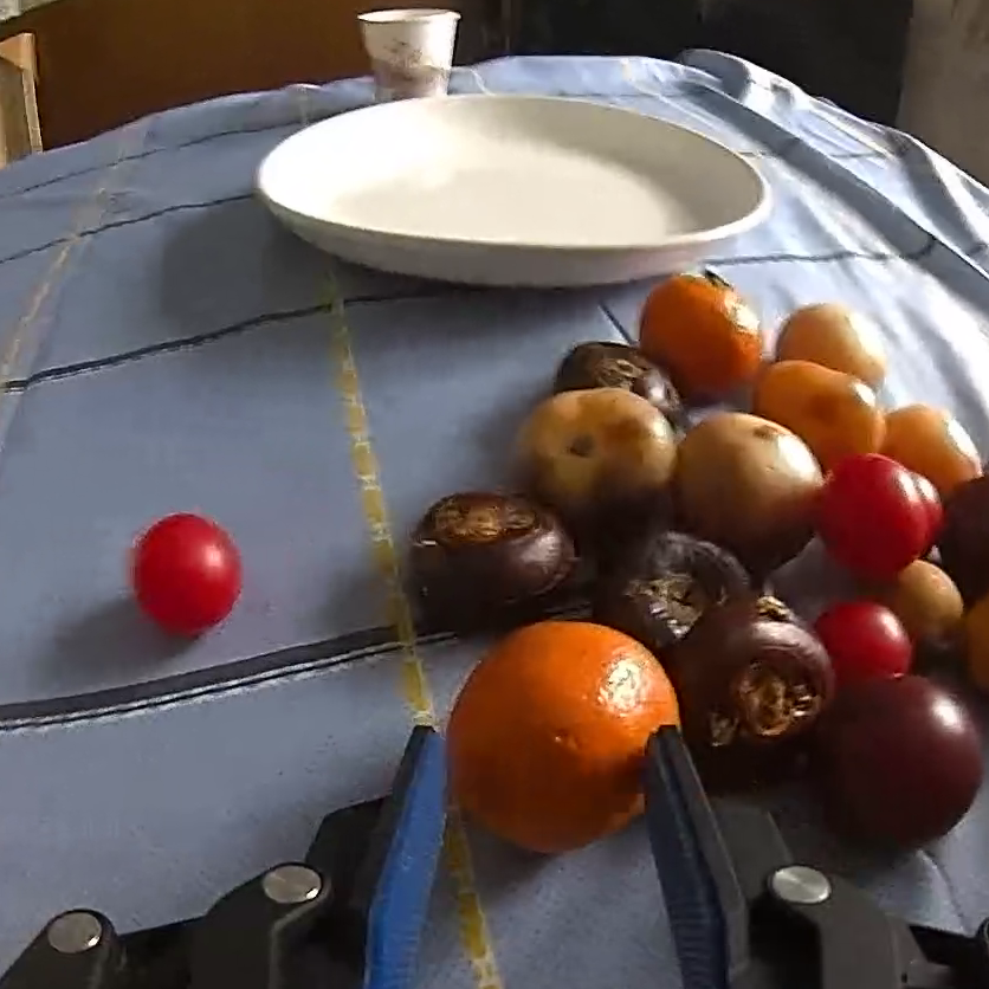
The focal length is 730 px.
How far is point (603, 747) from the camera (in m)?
0.124
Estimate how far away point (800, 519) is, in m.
0.185
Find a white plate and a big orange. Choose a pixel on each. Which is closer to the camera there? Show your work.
White plate: pixel (451, 188), depth ≈ 36.0 cm
Big orange: pixel (556, 717), depth ≈ 12.4 cm
Comparison: 12.4 < 36.0
Closer: big orange
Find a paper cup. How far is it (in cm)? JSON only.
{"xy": [412, 44], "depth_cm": 42.8}
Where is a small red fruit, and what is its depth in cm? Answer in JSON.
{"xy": [188, 573], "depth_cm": 16.5}
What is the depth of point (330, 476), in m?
0.218
